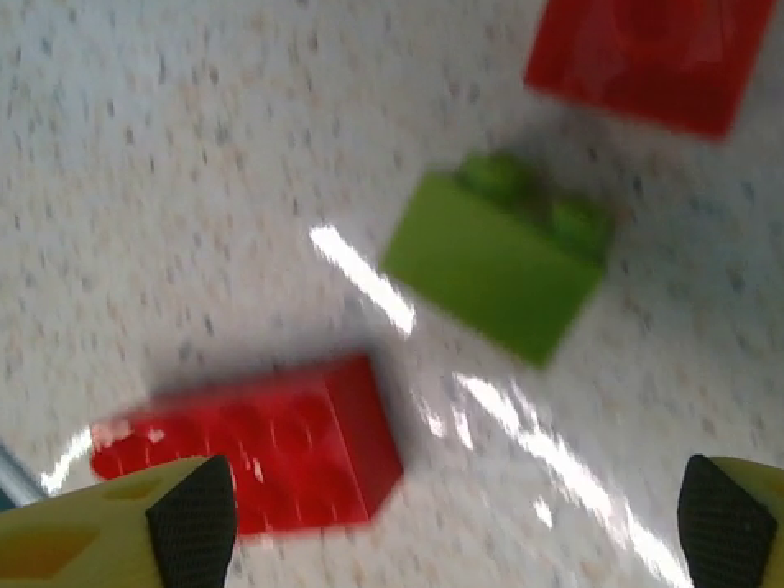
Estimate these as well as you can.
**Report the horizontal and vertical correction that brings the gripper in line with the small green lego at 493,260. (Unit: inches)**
0.2 inches to the right, then 1.1 inches up

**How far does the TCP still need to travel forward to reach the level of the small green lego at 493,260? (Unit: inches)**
approximately 0.7 inches

